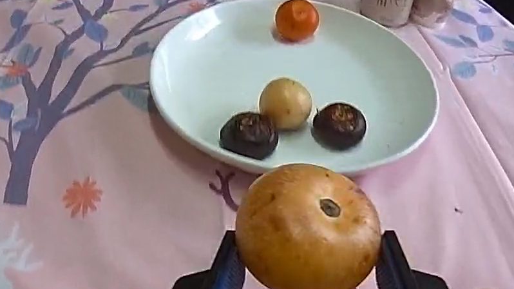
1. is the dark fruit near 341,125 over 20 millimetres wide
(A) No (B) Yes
(B)
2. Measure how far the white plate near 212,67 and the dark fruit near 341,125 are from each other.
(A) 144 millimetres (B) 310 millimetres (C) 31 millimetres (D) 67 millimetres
(A)
